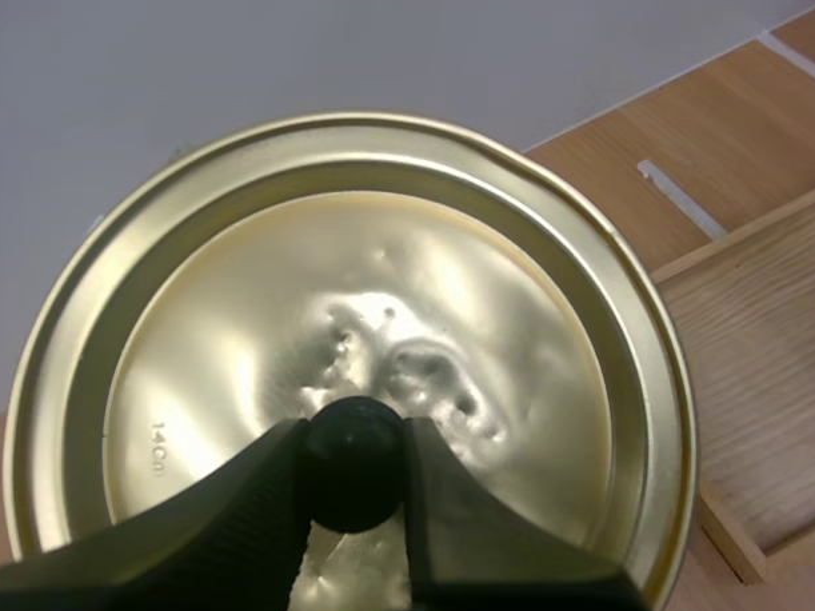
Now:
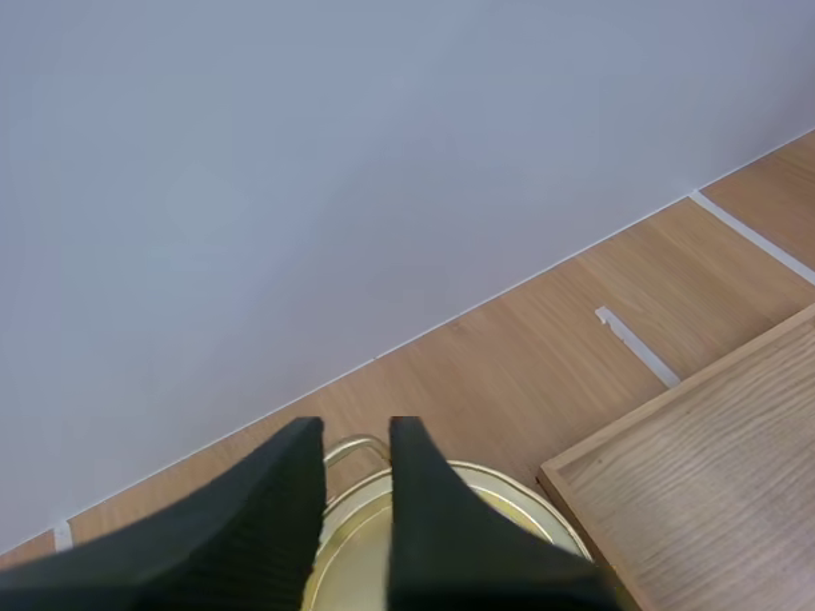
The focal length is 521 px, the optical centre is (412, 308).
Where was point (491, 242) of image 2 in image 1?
[522, 75]
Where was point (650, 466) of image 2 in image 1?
[690, 319]
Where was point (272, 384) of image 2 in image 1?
hidden
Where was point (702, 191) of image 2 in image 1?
[773, 32]
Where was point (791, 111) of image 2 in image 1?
out of view
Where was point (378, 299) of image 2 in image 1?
hidden
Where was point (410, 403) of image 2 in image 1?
hidden
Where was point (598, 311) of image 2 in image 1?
[640, 165]
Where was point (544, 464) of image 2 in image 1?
hidden
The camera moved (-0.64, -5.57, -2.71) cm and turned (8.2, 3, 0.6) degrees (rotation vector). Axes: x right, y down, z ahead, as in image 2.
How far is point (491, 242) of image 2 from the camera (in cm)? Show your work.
Same point in image 1: (522, 75)
Lens distortion: small
Corrected for the turn = (522, 75) rotated by (-8.2, -3, -0.6) degrees = (487, 160)
Parallax in y = 160 - 242 = -82 px
Pixels from centre = 160 - 308 = -148 px
Depth = (focal length · move down - pixels from centre · move ahead) / parallax = (521 · (-5.57) - (-148) · (-2.71)) / (-82) = (-2901.97 - 401.08) / (-82) = -3303.05 / (-82) = 40.3 cm
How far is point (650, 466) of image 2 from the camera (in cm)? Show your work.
Same point in image 1: (690, 319)
Lens distortion: small
Corrected for the turn = (690, 319) rotated by (-8.2, -3, -0.6) degrees = (660, 390)
Parallax in y = 390 - 466 = -76 px
Pixels from centre = 390 - 308 = 82 px
Depth = (focal length · move down - pixels from centre · move ahead) / parallax = (521 · (-5.57) - 82 · (-2.71)) / (-76) = (-2901.97 - (-222.22)) / (-76) = -2679.75 / (-76) = 35.3 cm
